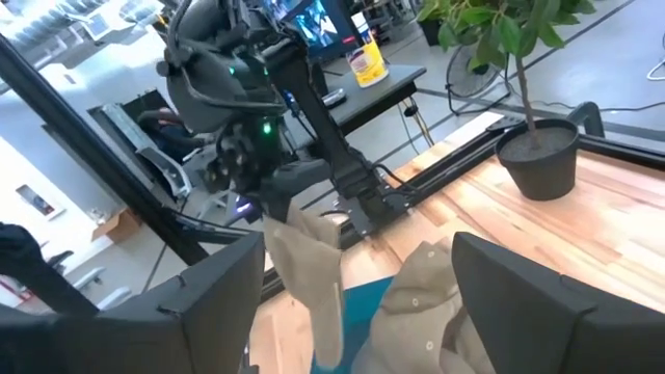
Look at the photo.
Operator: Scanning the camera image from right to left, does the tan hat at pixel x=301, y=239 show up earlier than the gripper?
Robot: no
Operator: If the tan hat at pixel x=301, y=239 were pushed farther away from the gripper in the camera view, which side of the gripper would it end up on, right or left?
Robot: left
